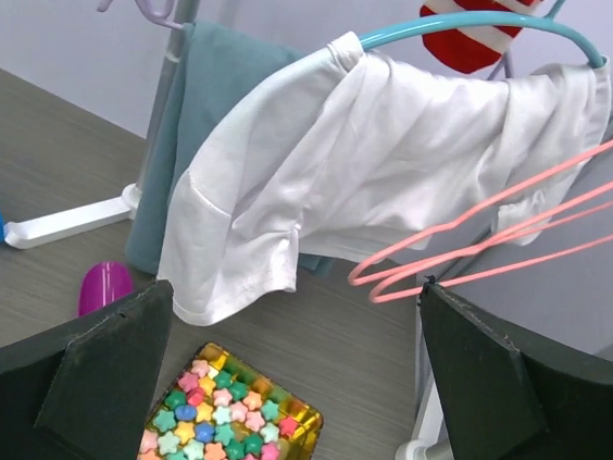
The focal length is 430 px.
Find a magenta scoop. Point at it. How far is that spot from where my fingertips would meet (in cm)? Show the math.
Where the fingertips would meet: at (294, 292), depth ≈ 14.9 cm
Magenta scoop: at (107, 282), depth ≈ 48.9 cm
Forward = object depth − fingertip depth = 48.9 − 14.9 = 34.0 cm
Right of the fingertips ≈ -22.3 cm
Down from the fingertips ≈ 3.0 cm
Total distance = √(forward² + right² + down²) = √(34.0² + (-22.3)² + 3.0²) = 40.8 cm
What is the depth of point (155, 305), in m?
0.133
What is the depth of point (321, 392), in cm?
57.8
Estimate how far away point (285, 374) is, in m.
0.571
